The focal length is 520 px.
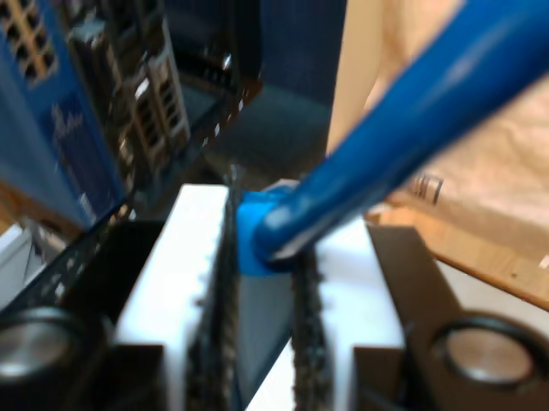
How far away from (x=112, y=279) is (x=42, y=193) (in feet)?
1.37

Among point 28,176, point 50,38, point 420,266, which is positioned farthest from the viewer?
point 28,176

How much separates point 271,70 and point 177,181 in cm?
17.9

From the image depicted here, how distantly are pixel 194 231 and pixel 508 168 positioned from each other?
15.93 inches

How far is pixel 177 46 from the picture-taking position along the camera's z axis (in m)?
0.64

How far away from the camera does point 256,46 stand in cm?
56.8

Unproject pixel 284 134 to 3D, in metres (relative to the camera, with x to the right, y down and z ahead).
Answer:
(0.008, -0.163, 1.233)

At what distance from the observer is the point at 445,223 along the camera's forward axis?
51.6cm

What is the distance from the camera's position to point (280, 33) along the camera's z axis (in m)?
0.55

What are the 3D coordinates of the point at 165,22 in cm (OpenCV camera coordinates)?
(-9.2, -14.5, 42.2)

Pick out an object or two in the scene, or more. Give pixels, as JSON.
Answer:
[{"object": "cable", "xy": [411, 110]}]

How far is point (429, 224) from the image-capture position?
672 millimetres

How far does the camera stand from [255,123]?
121.9 cm

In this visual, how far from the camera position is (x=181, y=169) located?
51.0 cm

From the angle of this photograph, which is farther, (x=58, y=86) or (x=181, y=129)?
(x=181, y=129)

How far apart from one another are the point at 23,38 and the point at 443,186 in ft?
1.16

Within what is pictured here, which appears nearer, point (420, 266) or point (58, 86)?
point (420, 266)

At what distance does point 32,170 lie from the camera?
433 millimetres
